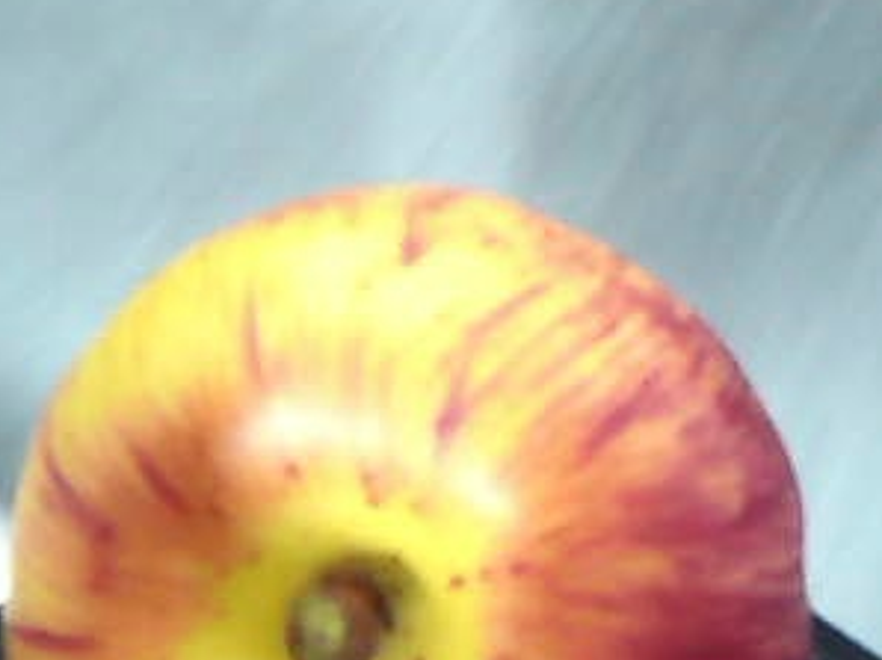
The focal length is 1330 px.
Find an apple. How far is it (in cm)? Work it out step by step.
Position in the image: (406, 628)
Endpoints: (3, 631), (801, 580)
Apparent size = sqrt((801 - 3)**2 + (631 - 580)**2) = 800 px
Real size ~ 6.1 cm
Distance = focal length * real size / apparent size = 1330 * 6.1 / 800 = 10.1 cm
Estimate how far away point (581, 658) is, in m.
0.092
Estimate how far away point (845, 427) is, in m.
0.225
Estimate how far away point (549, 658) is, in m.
0.092
